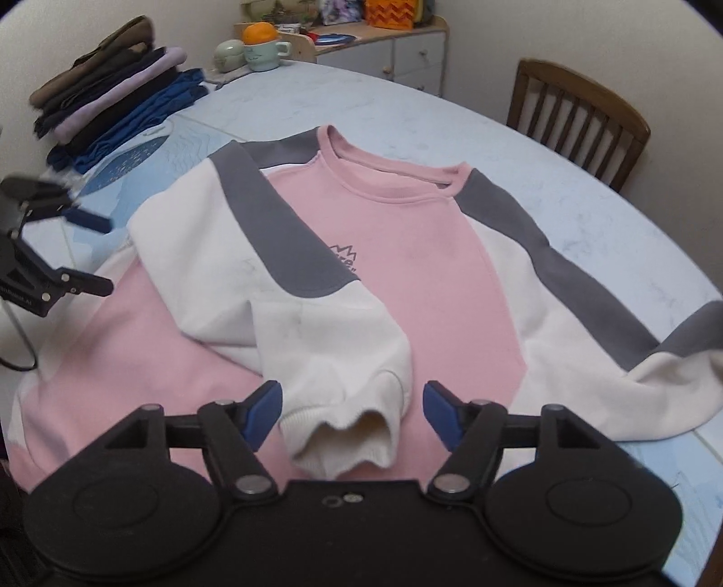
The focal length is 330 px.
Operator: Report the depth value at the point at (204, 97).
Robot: 512 millimeters
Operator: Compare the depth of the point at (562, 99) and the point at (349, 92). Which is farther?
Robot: The point at (562, 99)
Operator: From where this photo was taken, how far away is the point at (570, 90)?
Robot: 634 millimeters
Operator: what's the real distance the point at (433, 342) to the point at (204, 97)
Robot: 614 millimeters
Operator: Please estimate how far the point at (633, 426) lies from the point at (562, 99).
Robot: 943 millimeters
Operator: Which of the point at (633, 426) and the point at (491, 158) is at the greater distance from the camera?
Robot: The point at (491, 158)
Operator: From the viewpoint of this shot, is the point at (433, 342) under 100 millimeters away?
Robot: No
